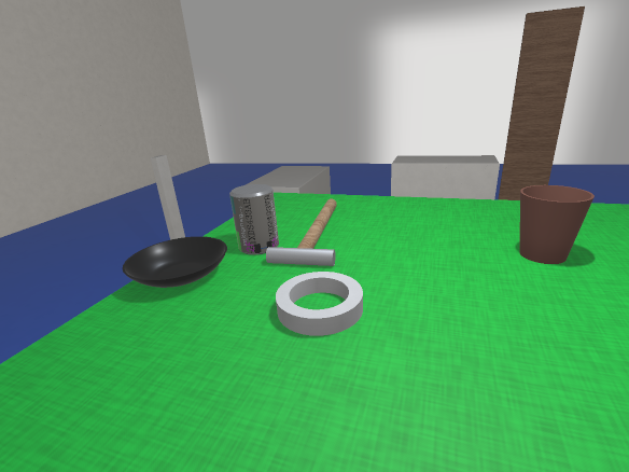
> What depth does the camera see the hammer near (307, 244) at, in centimetres? Just the number.
58.7
> Need depth of the cup near (550, 221) from the camera. Measure in centimetres. Just the number.
49.1
> Find the distance between the surface at (523, 250) and the camera. Measure in centimetres. Just the number.
54.1
> The bowl near (176, 261) is how far from the camera, in centimetres? Just the number.
60.0
